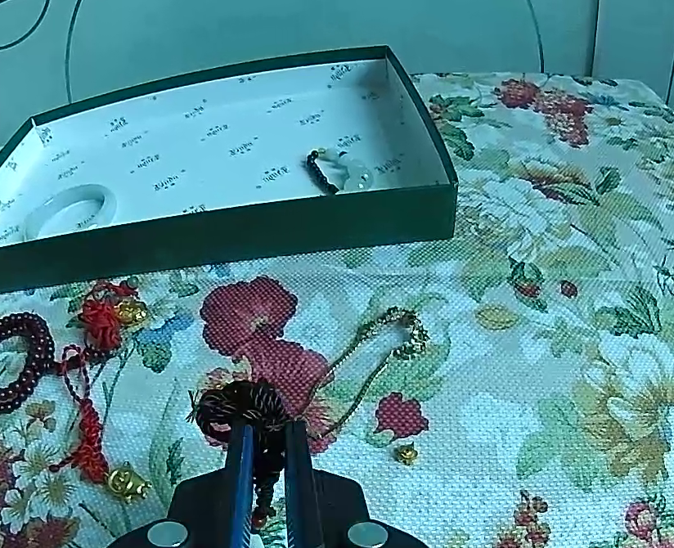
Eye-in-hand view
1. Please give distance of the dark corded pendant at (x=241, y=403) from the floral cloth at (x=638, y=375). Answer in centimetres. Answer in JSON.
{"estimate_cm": 17.7}
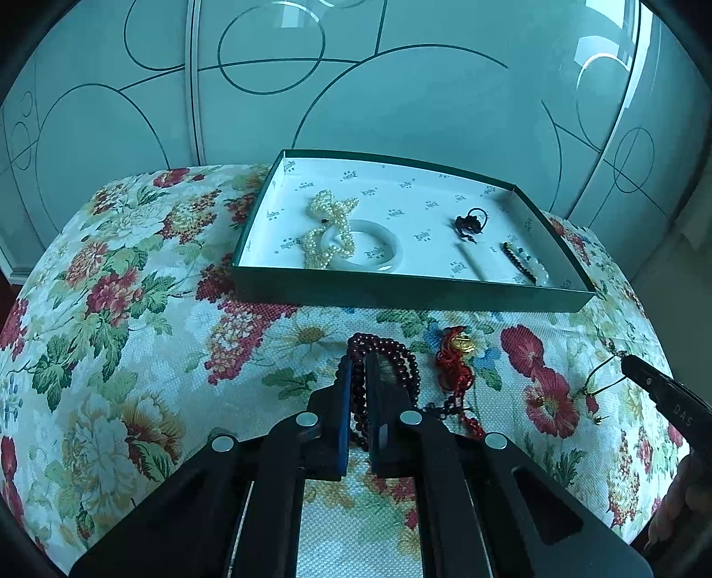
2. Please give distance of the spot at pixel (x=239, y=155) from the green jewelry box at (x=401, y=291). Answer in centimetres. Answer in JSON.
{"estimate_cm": 35.1}
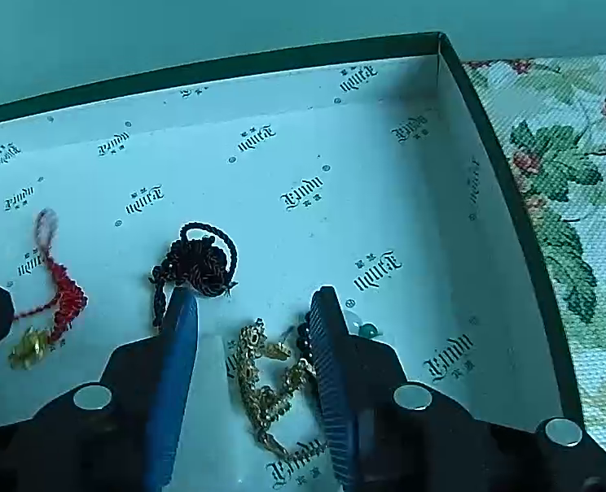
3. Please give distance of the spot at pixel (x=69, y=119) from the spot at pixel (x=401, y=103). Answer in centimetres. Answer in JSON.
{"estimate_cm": 16.9}
